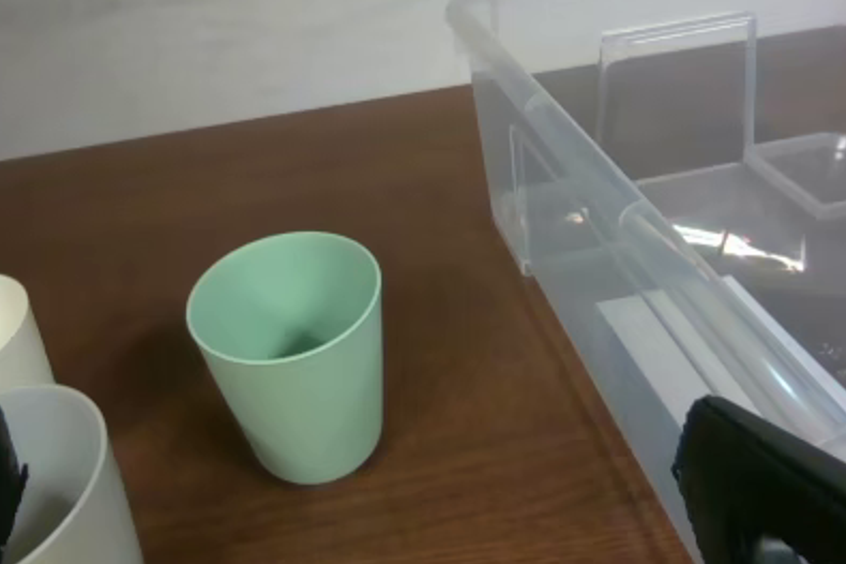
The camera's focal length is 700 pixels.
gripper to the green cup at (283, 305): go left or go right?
Left!
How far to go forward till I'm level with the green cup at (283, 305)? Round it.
19 centimeters.
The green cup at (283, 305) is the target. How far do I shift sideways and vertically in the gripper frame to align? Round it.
Left by 3 centimeters, then down by 11 centimeters.
